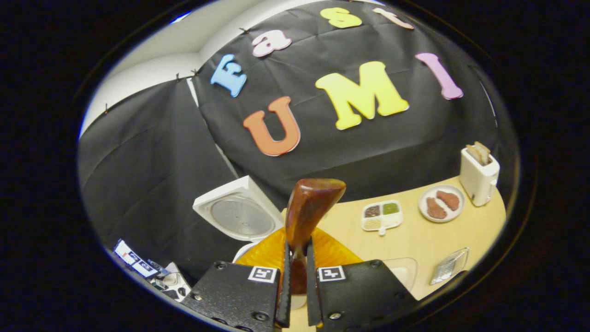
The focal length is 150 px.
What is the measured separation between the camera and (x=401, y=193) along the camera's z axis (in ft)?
1.753

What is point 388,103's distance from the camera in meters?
0.494

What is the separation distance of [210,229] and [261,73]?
1159 mm

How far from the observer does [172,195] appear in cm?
76.4

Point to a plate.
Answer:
[441, 204]

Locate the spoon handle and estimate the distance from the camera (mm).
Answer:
(302,216), 85 mm

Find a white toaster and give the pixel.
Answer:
(479, 177)

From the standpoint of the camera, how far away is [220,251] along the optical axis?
88.3 cm

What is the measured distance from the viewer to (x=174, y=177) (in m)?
0.739

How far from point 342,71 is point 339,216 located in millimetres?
762

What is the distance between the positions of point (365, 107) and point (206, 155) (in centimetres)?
87.0

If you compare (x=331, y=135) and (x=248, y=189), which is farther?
(x=331, y=135)

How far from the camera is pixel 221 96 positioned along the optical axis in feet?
2.287

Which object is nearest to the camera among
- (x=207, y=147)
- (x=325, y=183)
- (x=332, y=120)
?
(x=325, y=183)

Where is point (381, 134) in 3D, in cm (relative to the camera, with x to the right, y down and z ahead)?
(37.9, -17.1, 56.0)

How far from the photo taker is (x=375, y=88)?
492mm

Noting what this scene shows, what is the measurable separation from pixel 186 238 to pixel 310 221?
1.254m

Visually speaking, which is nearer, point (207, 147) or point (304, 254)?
point (304, 254)

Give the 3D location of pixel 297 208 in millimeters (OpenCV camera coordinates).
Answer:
(1, 27, 84)

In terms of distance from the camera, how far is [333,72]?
52.9cm
